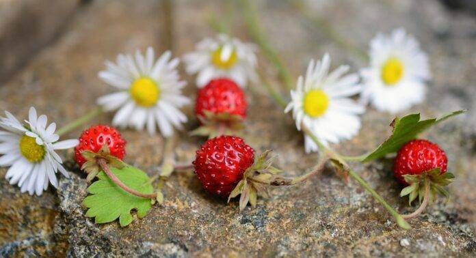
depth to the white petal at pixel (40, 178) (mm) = 163
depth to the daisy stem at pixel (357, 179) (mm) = 162
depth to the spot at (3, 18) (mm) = 199
